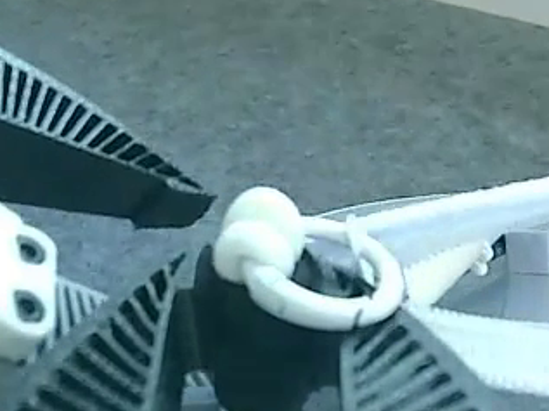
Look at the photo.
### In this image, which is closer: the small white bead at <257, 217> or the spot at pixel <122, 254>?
small white bead at <257, 217>

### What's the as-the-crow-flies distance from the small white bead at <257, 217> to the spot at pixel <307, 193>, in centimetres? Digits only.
26.4

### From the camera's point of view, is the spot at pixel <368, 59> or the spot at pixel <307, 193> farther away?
spot at pixel <368, 59>

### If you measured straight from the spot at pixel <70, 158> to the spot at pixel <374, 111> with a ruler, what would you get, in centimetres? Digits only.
27.7

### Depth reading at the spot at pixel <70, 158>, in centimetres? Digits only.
16.5

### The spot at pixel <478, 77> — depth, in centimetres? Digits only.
44.2

